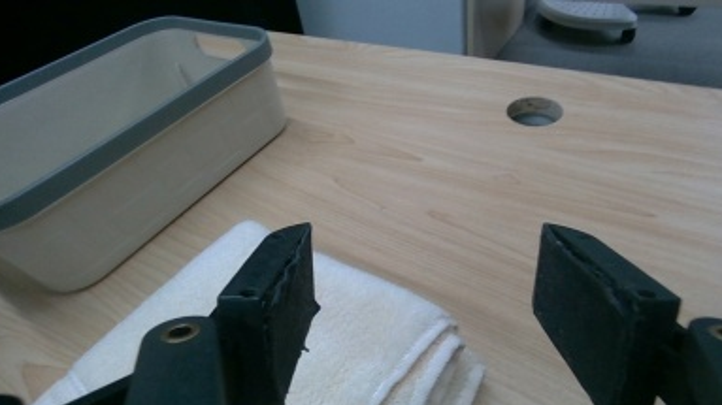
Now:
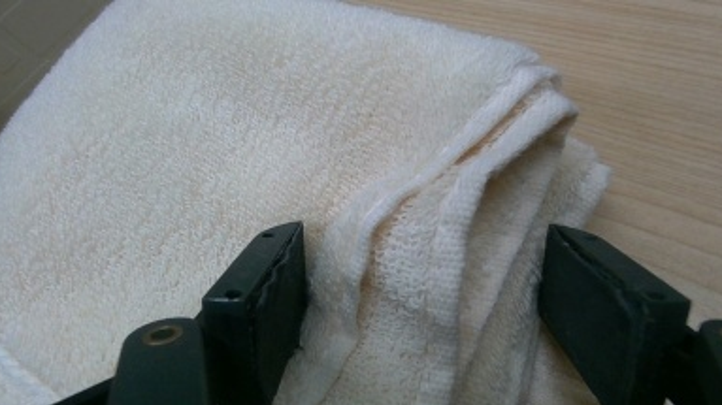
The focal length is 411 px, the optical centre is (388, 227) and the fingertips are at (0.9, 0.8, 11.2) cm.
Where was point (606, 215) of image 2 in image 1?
[485, 392]
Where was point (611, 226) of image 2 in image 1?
[488, 401]
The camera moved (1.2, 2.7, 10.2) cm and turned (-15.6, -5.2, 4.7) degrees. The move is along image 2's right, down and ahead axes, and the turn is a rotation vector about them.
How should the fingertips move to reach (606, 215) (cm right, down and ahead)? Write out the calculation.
Match in image 1: (485, 392)
Lens distortion: small
Corrected for the turn = (485, 392) rotated by (15.6, 5.2, -4.7) degrees = (526, 265)
Disparity in x = 526 - 606 = -80 px
Pixels from centre = 526 - 388 = 138 px
Depth = (focal length * move right - pixels from centre * move ahead) / disparity = (411 * 1.2 - 138 * 10.2) / (-80) = (493.2 - 1407.6) / (-80) = -914.4 / (-80) = 11.4 cm
Right of the camera = (x - centre x) * depth / focal length = (606 - 388) * 11.4 / 411 = 6.0 cm
Down from the camera = (y - centre y) * depth / focal length = (215 - 227) * 11.4 / 411 = -0.3 cm
From the fingertips = (right, down, depth) - fingertips = (6.0, -0.3, 11.4) - (0.9, 0.8, 11.2) = (5.1, -1.1, 0.2) cm
Between the fingers? no
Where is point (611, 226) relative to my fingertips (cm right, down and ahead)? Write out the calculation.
Match in image 1: (488, 401)
Lens distortion: small
Corrected for the turn = (488, 401) rotated by (15.6, 5.2, -4.7) degrees = (529, 273)
Disparity in x = 529 - 611 = -82 px
Pixels from centre = 529 - 388 = 141 px
Depth = (focal length * move right - pixels from centre * move ahead) / disparity = (411 * 1.2 - 141 * 10.2) / (-82) = (493.2 - 1438.2) / (-82) = -945 / (-82) = 11.5 cm
Right of the camera = (x - centre x) * depth / focal length = (611 - 388) * 11.5 / 411 = 6.2 cm
Down from the camera = (y - centre y) * depth / focal length = (226 - 227) * 11.5 / 411 = 0.0 cm
From the fingertips = (right, down, depth) - fingertips = (6.2, 0.0, 11.5) - (0.9, 0.8, 11.2) = (5.3, -0.8, 0.3) cm
Between the fingers? no
